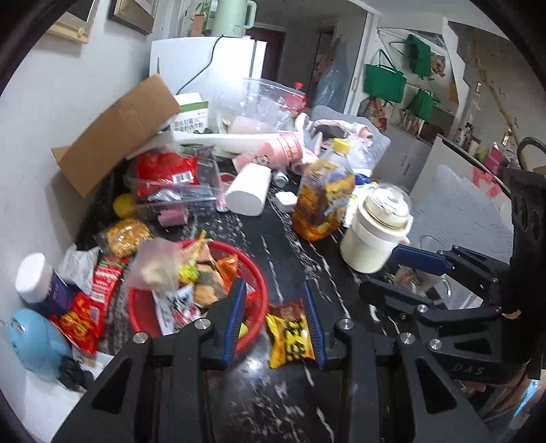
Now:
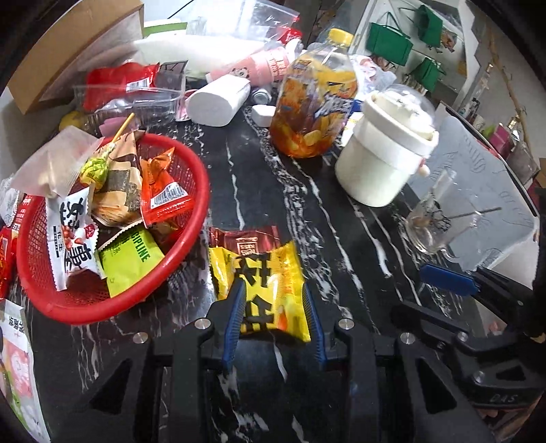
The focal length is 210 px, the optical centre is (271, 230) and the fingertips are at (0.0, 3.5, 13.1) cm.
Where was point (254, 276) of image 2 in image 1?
[294, 331]
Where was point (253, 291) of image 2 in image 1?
[293, 338]
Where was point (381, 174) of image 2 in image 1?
[370, 254]
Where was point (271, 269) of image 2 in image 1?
[302, 326]
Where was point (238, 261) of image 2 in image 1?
[284, 323]
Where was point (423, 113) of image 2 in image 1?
[401, 204]
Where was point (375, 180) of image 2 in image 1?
[367, 258]
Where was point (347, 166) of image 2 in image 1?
[347, 248]
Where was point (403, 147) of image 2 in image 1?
[383, 240]
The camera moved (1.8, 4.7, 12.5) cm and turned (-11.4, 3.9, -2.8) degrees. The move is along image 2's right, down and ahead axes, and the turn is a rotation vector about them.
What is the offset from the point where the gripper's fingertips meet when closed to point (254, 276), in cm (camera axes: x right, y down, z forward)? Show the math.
Same point in image 1: (294, 331)
Lens distortion: too large to triangulate
Depth ≈ 13.7 cm
Right of the camera = (x - centre x) * depth / focal length = (254 - 271) * 13.7 / 210 = -1.1 cm
Down from the camera = (y - centre y) * depth / focal length = (276 - 230) * 13.7 / 210 = 3.0 cm
From the fingertips = (right, down, depth) - fingertips = (-1.1, 3.0, 13.7) - (0.0, 3.5, 13.1) = (-1.1, -0.5, 0.6) cm
Would closing now pinch that exact spot? maybe
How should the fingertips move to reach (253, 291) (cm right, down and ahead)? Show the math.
Same point in image 1: (293, 338)
Lens distortion: too large to triangulate
Depth ≈ 13.3 cm
Right of the camera = (x - centre x) * depth / focal length = (253 - 271) * 13.3 / 210 = -1.1 cm
Down from the camera = (y - centre y) * depth / focal length = (291 - 230) * 13.3 / 210 = 3.9 cm
From the fingertips = (right, down, depth) - fingertips = (-1.1, 3.9, 13.3) - (0.0, 3.5, 13.1) = (-1.1, 0.4, 0.2) cm
Would closing now pinch that exact spot? yes
